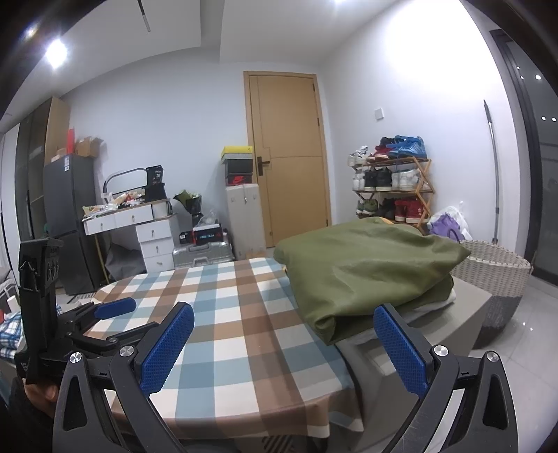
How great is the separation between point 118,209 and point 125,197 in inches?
6.29

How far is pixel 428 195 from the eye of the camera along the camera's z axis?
43.90 inches

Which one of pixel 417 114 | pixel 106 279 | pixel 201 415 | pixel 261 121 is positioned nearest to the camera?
pixel 201 415

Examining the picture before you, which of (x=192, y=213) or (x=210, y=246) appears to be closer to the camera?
(x=210, y=246)

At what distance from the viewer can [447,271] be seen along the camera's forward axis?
0.781 feet

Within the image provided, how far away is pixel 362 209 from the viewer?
5.001ft

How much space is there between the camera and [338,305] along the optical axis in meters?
0.20

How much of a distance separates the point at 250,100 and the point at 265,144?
534 millimetres

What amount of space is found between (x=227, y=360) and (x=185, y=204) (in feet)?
5.81

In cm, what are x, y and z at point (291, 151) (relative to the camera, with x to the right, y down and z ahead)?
(5.8, -97.3, 215.9)

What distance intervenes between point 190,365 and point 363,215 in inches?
60.20

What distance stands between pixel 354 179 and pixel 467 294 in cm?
133.4

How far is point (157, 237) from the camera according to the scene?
1560 millimetres

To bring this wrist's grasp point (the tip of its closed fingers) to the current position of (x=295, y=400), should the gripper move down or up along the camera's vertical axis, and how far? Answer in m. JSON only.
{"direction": "down", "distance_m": 0.165}

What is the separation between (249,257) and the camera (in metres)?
1.63

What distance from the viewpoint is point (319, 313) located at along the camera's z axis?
0.21 metres

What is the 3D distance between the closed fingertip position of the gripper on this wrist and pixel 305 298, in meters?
0.11

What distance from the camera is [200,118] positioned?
179.0 cm

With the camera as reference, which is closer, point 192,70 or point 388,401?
point 388,401

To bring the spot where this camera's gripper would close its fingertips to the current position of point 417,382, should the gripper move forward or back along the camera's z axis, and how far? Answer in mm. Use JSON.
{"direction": "back", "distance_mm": 69}

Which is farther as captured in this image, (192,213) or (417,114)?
(192,213)

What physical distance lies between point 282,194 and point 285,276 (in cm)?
171.6

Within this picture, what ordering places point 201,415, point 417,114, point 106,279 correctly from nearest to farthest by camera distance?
point 201,415 < point 417,114 < point 106,279

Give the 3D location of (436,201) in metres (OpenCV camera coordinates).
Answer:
(0.949, -0.258, 1.105)

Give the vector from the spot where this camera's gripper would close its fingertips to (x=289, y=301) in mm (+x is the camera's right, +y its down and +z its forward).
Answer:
(8, 98, 355)

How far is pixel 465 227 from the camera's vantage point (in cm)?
88.4

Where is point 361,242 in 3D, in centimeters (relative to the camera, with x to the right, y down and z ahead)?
(11.1, -0.1, 30.2)
